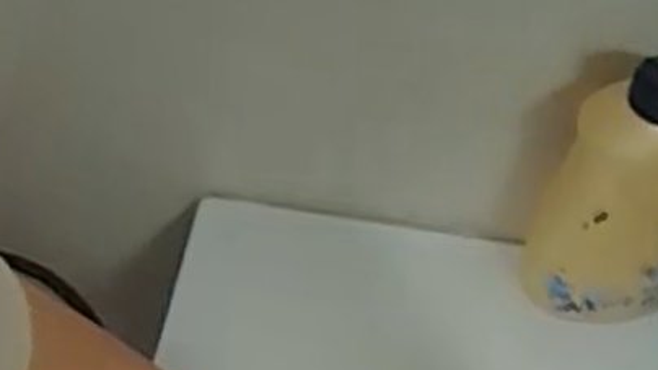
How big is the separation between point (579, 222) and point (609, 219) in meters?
0.016

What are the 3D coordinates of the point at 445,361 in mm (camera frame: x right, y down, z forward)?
(63, 95, 618)

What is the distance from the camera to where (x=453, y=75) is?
60.3 cm

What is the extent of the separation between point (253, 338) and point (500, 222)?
16.7 centimetres

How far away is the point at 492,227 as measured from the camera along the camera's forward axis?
689mm

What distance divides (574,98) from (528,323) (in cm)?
13.0

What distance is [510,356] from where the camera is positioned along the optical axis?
62.1cm

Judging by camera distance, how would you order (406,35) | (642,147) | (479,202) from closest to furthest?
1. (642,147)
2. (406,35)
3. (479,202)

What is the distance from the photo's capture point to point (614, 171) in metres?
0.546

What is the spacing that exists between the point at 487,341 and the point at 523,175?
9.7 centimetres

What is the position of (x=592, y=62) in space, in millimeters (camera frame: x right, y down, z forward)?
(136, -63, 583)

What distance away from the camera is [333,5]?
0.563m

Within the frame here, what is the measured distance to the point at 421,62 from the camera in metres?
0.598

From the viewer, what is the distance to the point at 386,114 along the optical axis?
24.39 inches

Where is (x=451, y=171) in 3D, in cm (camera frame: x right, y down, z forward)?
(7.1, -0.8, 65.0)

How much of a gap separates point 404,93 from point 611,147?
0.123 meters

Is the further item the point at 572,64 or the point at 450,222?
the point at 450,222

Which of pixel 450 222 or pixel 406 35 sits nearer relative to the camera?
pixel 406 35

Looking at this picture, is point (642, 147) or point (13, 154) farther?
point (13, 154)

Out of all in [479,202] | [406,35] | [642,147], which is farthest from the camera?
[479,202]

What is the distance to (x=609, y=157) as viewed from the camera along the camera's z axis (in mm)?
539

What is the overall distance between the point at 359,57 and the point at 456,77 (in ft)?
0.176

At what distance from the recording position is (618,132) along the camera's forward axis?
1.768ft
